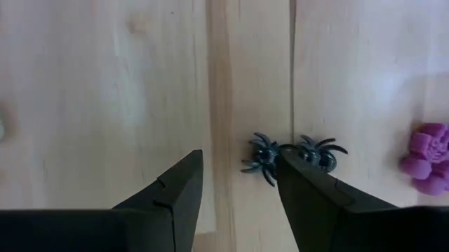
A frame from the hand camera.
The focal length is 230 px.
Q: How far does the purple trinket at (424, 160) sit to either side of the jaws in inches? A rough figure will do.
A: 4 inches to the right.
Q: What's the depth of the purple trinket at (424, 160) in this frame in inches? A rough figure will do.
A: Around 5 inches.
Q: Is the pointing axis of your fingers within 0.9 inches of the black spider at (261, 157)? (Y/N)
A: Y.
